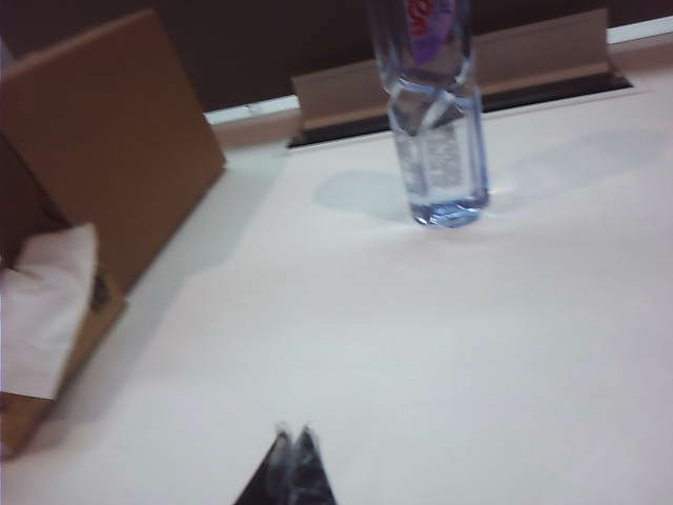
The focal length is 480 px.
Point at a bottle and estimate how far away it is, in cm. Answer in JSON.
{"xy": [422, 37], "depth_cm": 28.3}
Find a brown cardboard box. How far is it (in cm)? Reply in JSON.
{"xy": [108, 146], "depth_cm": 39.8}
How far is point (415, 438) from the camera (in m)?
0.230
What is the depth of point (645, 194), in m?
0.333
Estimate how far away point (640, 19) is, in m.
0.545
